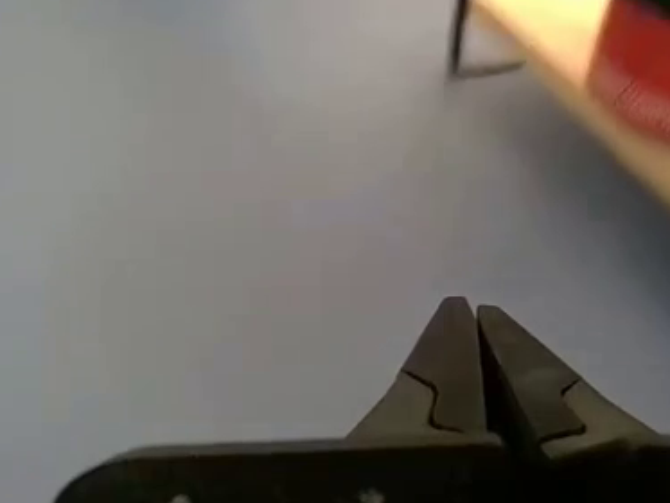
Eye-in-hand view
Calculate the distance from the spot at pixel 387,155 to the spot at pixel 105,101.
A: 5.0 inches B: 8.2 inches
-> A: 5.0 inches
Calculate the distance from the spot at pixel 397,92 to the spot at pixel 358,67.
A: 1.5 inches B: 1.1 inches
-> B: 1.1 inches
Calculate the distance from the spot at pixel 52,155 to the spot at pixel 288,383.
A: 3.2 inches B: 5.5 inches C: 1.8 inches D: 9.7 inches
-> B: 5.5 inches
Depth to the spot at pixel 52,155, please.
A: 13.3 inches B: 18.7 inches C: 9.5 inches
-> C: 9.5 inches
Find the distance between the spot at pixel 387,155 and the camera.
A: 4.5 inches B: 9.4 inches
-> B: 9.4 inches
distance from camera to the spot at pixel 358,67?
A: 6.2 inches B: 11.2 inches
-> B: 11.2 inches
